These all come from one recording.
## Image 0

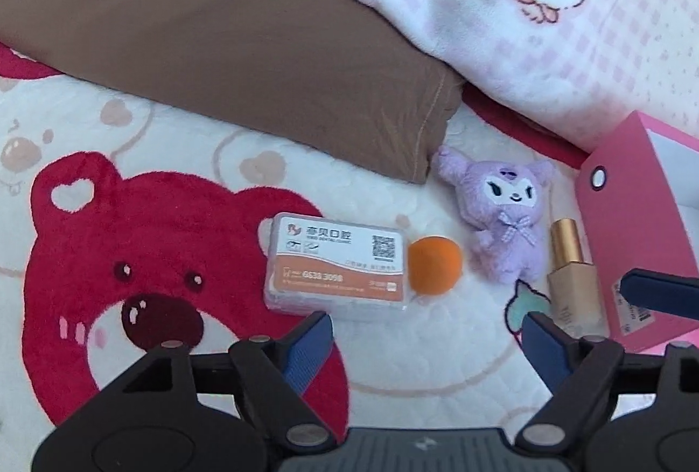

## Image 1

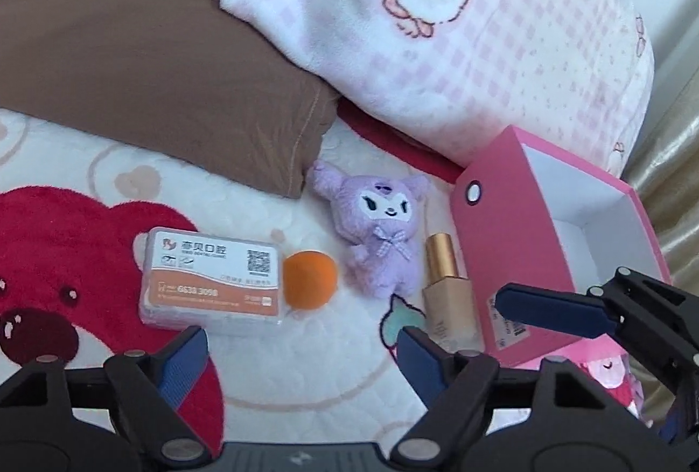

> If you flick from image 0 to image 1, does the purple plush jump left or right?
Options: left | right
left
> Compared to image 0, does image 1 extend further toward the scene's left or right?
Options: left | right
right
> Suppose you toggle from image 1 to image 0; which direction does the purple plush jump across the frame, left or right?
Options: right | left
right
